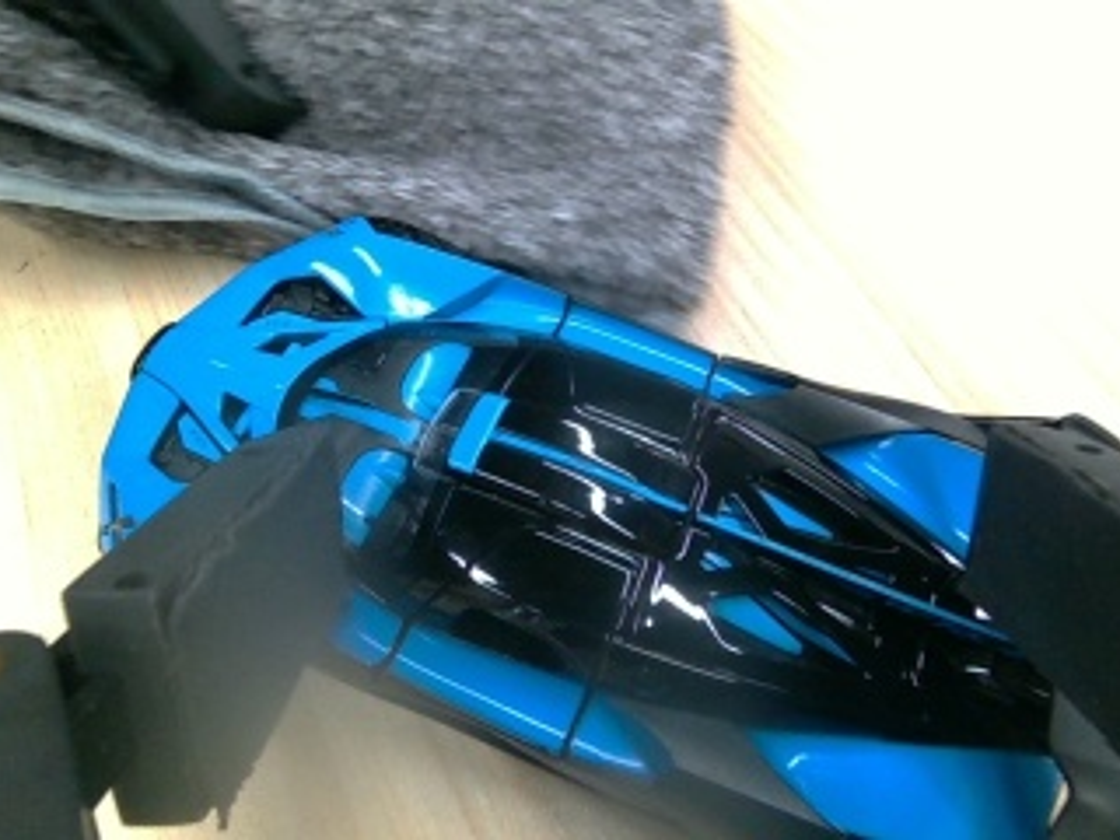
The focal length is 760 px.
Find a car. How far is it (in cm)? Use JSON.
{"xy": [656, 526], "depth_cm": 9.8}
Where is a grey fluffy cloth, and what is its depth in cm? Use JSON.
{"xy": [512, 127], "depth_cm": 14.7}
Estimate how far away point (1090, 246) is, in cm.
16.2
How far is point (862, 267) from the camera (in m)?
0.157
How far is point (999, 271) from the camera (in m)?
0.157
